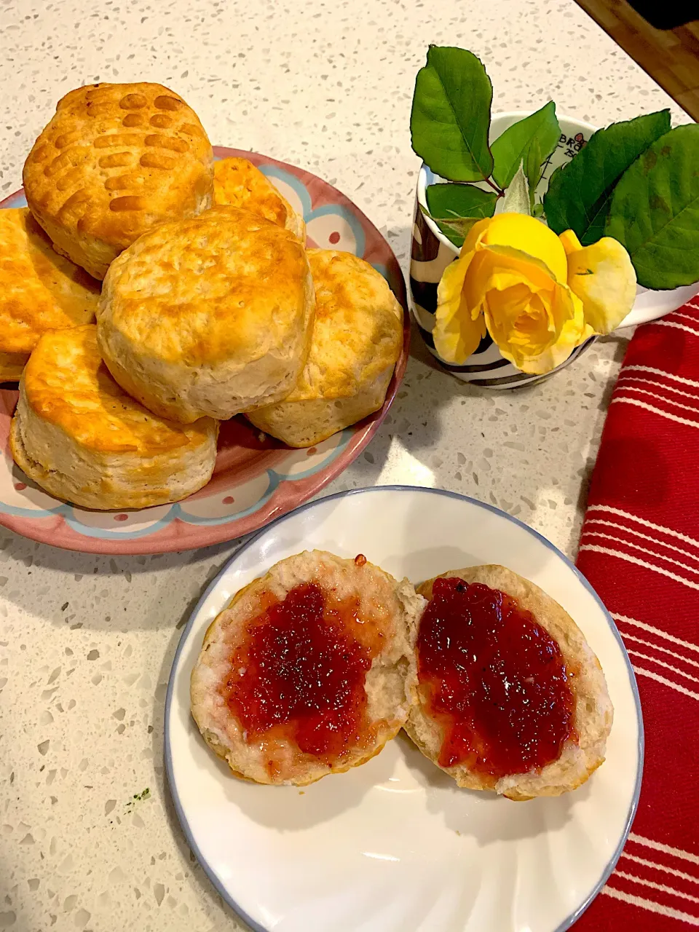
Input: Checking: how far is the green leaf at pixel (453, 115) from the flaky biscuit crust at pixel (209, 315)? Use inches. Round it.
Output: 4 in
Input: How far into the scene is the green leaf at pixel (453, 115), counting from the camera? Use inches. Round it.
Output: 12 in
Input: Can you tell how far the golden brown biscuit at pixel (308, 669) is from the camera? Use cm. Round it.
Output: 32 cm
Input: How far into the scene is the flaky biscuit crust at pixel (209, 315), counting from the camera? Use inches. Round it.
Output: 12 in
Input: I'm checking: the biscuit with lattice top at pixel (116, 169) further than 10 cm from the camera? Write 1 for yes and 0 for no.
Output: 1
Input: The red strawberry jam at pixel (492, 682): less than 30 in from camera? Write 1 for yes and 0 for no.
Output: 1
